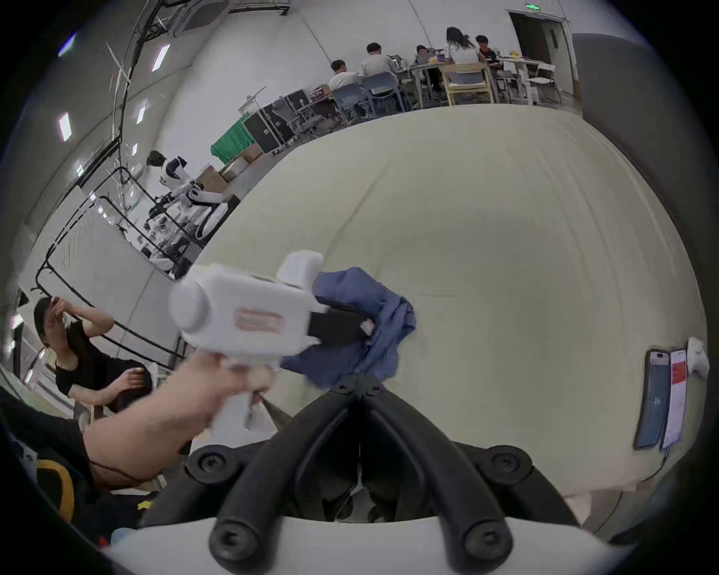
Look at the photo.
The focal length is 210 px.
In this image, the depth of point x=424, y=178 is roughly 49.0 centimeters.
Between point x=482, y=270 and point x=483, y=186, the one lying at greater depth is point x=483, y=186.
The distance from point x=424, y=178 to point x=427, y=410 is 51.6 centimeters.
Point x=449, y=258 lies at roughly 33.5 centimeters from the camera.
